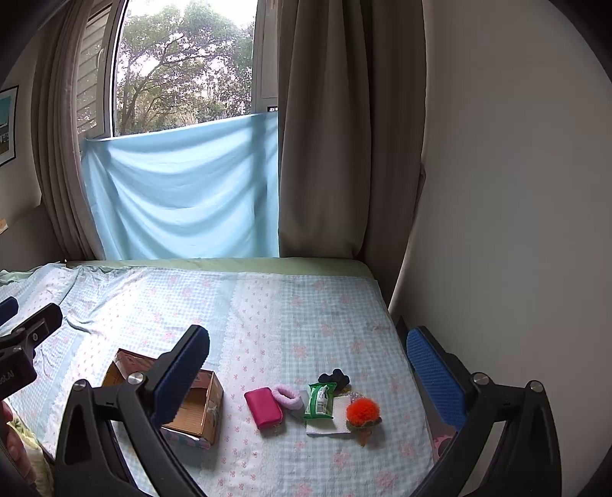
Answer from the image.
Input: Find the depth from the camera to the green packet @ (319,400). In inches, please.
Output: 18.4
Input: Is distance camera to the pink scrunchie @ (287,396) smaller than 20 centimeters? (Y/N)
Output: N
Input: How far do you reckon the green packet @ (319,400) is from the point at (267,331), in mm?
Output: 297
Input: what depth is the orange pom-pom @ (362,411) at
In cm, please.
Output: 41.9
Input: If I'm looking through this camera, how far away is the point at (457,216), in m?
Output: 0.608
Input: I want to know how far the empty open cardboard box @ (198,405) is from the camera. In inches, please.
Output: 18.5
